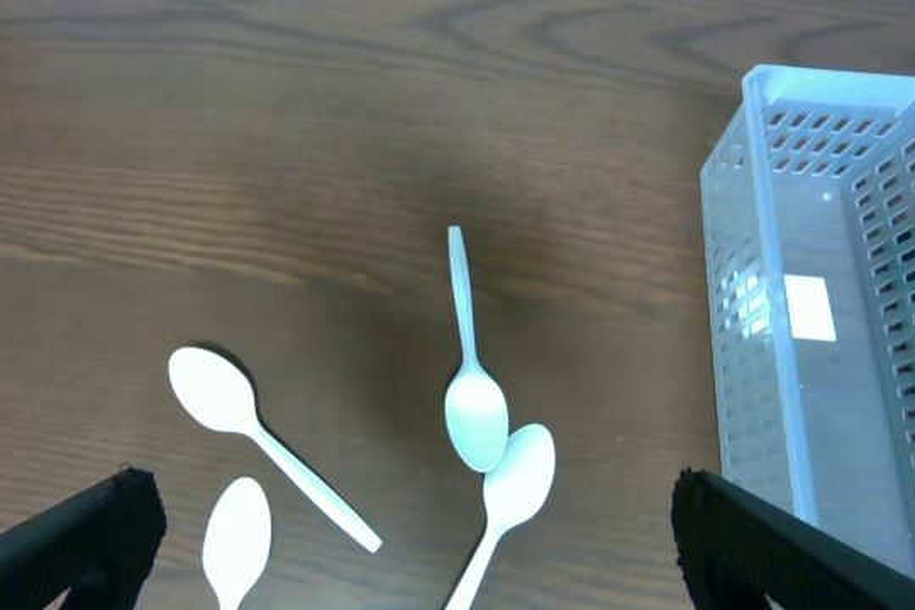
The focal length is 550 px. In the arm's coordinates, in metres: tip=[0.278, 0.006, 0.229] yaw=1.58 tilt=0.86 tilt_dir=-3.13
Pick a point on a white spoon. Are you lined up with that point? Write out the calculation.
White spoon: pixel (476, 409)
Going straight down, the gripper lands at: (407, 529)
Offset right in the picture ≈ 0.041 m
Offset up in the picture ≈ 0.067 m
Picture right, in the arm's axes = (cos(yaw), sin(yaw)) = (cos(1.58), sin(1.58)) = (-0.009, 1.000)
Picture up, in the arm's axes = (-sin(yaw), cos(yaw)) = (-1.000, -0.009)
Move = offset right × picture right + offset up × picture up = 0.041 × (-0.009, 1.000) + 0.067 × (-1.000, -0.009) = (-0.067, 0.040) m
Target = tip + move = (0.278, 0.006) + (-0.067, 0.040) = (0.211, 0.046) m
Length of the move = √((-0.067)² + 0.040²) = 0.078 m
Lined up (within 0.02 m)? 0.078 ≥ 0.02, so no
